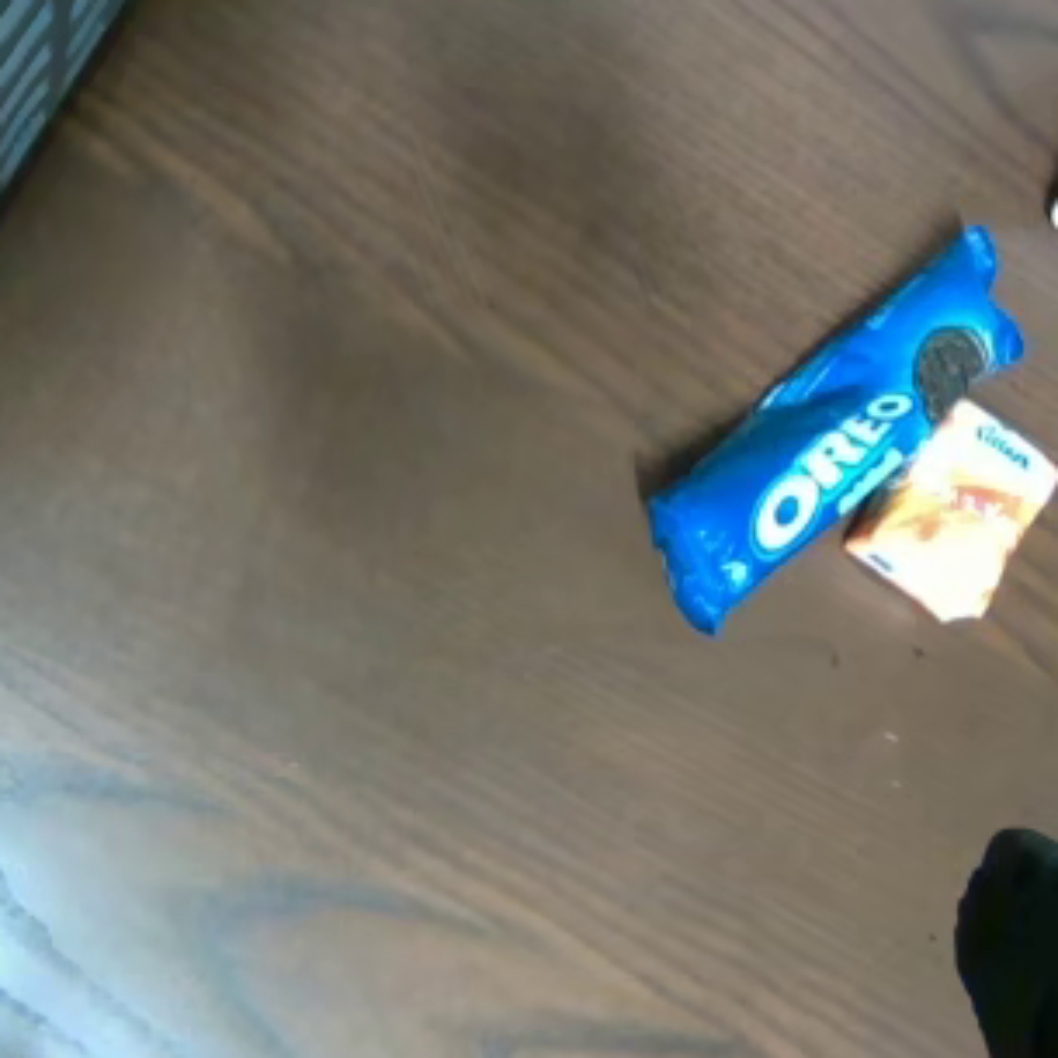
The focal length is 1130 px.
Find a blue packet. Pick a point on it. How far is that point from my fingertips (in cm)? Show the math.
Where the fingertips would meet: pixel (408, 890), depth ≈ 9.5 cm
Blue packet: pixel (834, 435), depth ≈ 40.9 cm
Ahead = object depth − fingertip depth = 40.9 − 9.5 = 31.4 cm
Right of the fingertips ≈ 15.2 cm
Down from the fingertips ≈ -5.4 cm
Distance = √(ahead² + right² + down²) = √(31.4² + 15.2² + (-5.4)²) = 35.3 cm
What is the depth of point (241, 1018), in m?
0.372
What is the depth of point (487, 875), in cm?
39.7
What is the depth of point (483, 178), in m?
0.429
